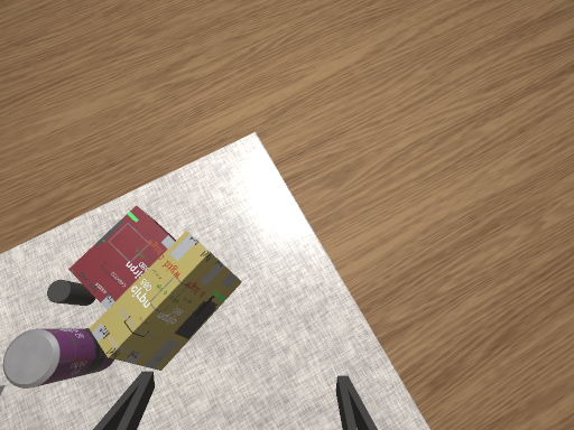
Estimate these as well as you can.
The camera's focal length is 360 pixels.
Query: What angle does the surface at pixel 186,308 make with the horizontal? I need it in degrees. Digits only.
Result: 70
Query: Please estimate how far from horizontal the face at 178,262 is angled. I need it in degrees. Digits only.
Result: 20
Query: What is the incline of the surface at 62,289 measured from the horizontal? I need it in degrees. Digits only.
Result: 1
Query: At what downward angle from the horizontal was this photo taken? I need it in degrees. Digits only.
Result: 73
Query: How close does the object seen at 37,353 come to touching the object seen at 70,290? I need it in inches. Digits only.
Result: 1.3
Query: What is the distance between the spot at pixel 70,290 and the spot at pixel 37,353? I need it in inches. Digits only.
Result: 3.9
